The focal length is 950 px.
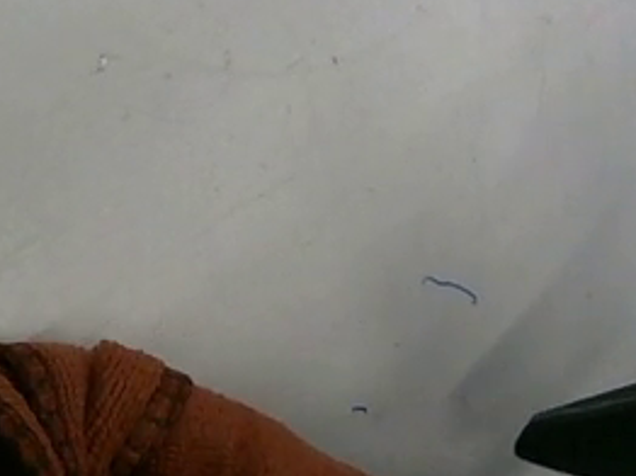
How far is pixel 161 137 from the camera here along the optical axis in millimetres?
174

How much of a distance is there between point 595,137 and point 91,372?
203 millimetres

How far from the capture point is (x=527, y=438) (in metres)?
0.21

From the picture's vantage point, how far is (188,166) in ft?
0.59

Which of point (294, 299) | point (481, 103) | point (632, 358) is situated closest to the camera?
point (294, 299)

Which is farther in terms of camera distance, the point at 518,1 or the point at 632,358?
the point at 632,358

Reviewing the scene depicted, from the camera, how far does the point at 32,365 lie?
135 mm

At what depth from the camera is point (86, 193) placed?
161mm

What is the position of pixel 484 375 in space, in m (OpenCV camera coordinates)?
(0.043, 0.036, 0.254)

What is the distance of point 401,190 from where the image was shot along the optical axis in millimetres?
228

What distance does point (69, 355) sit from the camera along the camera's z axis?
142mm

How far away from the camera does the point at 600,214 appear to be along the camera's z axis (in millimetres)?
304

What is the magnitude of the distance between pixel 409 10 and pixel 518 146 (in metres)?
0.06

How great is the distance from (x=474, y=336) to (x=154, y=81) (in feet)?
0.39

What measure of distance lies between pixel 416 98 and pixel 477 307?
57 mm

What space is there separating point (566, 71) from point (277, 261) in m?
0.13

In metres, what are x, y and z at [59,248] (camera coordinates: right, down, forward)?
(-0.044, 0.002, 0.157)

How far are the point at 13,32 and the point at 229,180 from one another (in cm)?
5.2

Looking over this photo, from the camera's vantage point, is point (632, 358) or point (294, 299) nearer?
point (294, 299)

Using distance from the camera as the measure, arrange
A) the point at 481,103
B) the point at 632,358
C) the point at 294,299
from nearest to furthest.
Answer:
the point at 294,299, the point at 481,103, the point at 632,358

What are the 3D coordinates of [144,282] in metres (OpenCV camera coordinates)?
(-0.032, 0.008, 0.170)

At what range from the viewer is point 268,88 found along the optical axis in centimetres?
19.6
